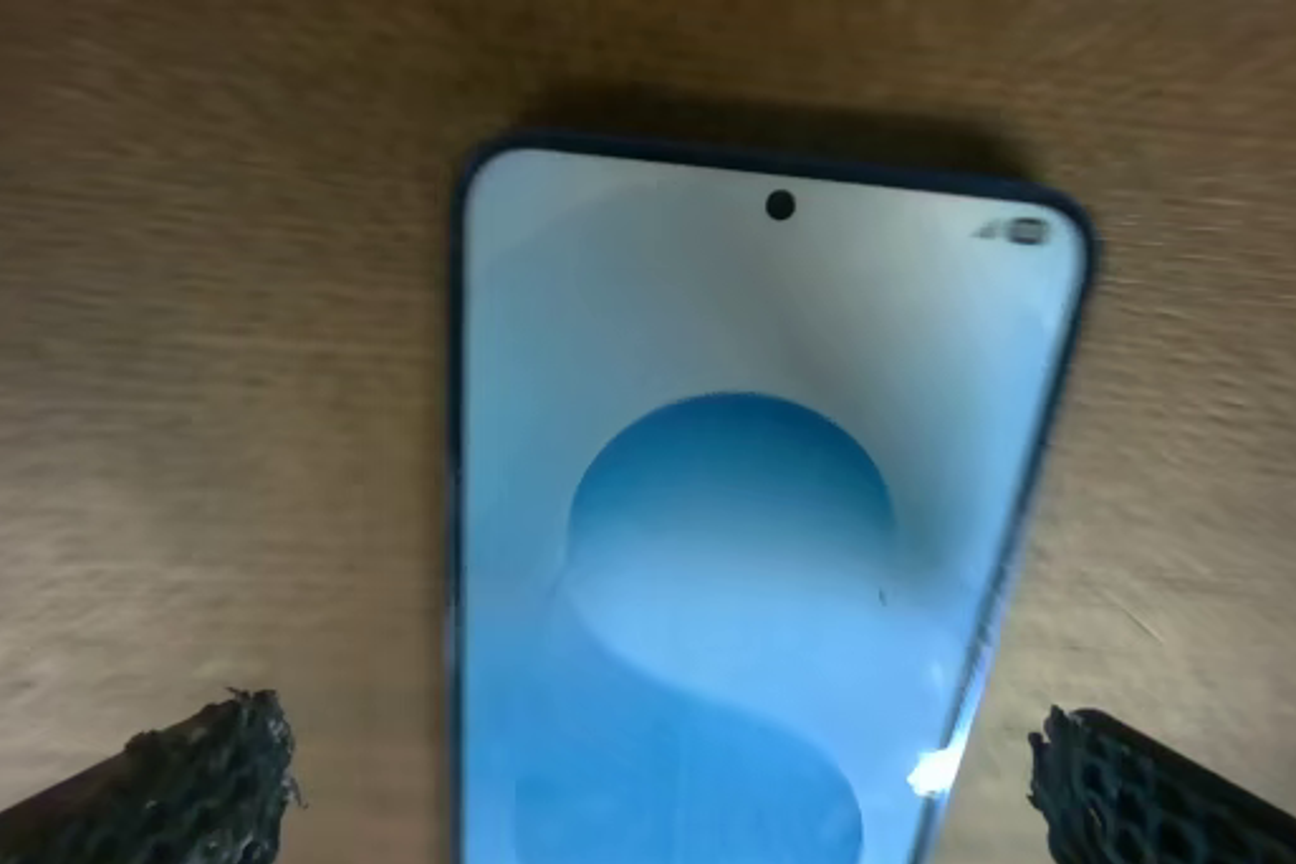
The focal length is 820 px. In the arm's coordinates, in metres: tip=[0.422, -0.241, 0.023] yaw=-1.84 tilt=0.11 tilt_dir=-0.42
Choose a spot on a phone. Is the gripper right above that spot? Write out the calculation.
Phone: at (764, 339)
Where the gripper would land: (669, 639)
Offset right in the image ~ 0.011 m
Offset up in the image ~ 0.042 m
Image right, in the arm's axes = (cos(yaw), sin(yaw)) = (cos(-1.84), sin(-1.84)) = (-0.266, -0.964)
Image up, in the arm's axes = (-sin(yaw), cos(yaw)) = (0.964, -0.266)
Move = offset right * image right + offset up * image up = 0.011 * (-0.266, -0.964) + 0.042 * (0.964, -0.266) = (0.038, -0.022) m
New position = tip + move = (0.422, -0.241) + (0.038, -0.022) = (0.460, -0.263) m
Distance to move = sqrt(0.038**2 + (-0.022)**2) = 0.044 m
Lined up (within 0.02 m)? 0.044 >= 0.02, so no
